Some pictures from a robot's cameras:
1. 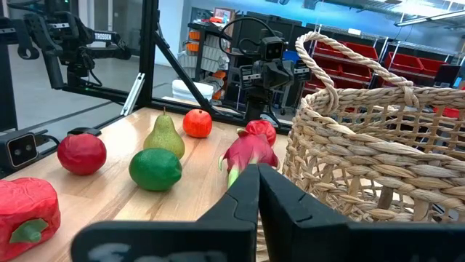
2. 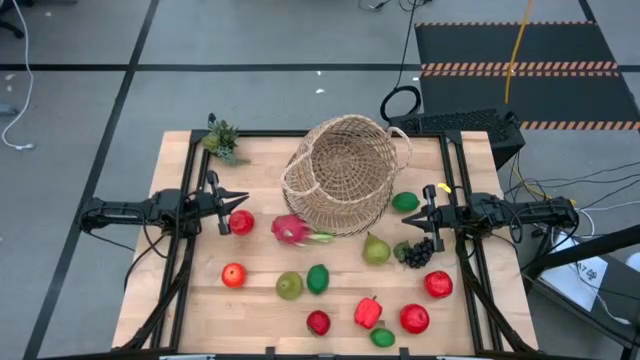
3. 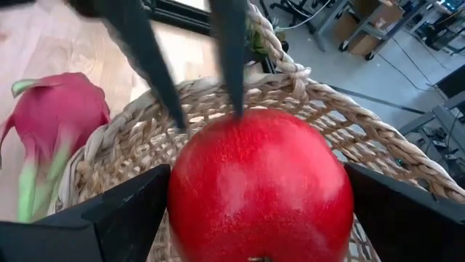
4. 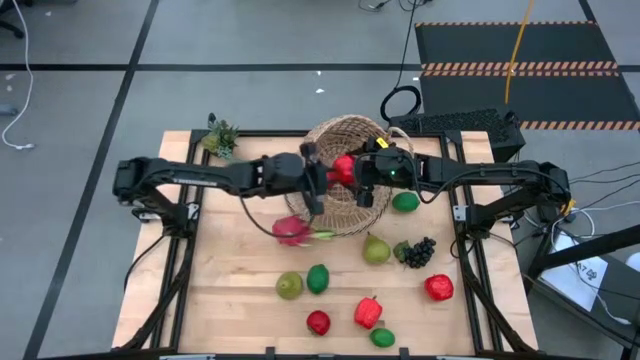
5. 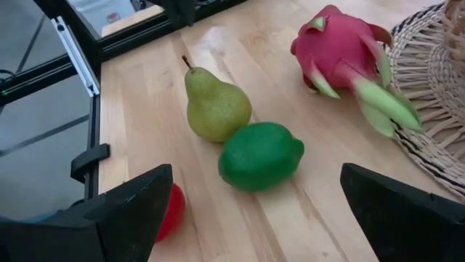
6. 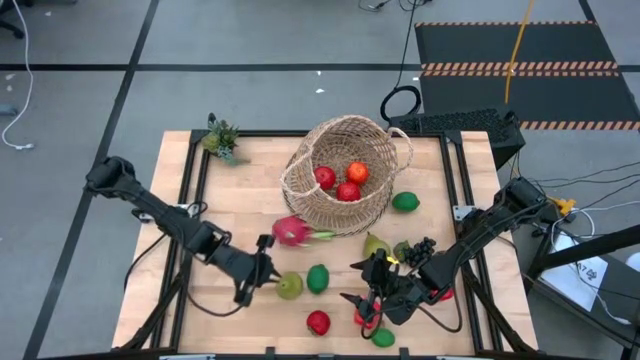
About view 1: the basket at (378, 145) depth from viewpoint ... 16.0 cm
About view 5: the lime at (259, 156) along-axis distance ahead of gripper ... 9.8 cm
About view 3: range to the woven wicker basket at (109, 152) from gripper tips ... 8.6 cm
